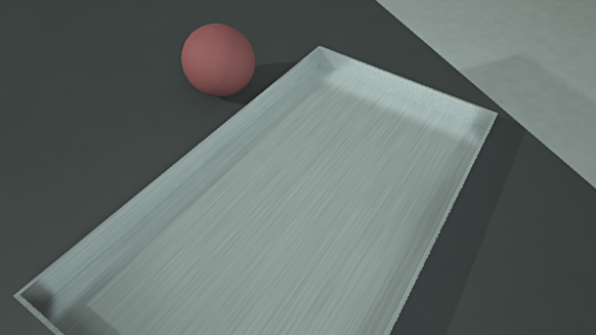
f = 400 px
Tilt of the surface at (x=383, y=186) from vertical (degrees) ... 90°
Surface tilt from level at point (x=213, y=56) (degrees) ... 51°
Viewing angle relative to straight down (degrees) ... 41°
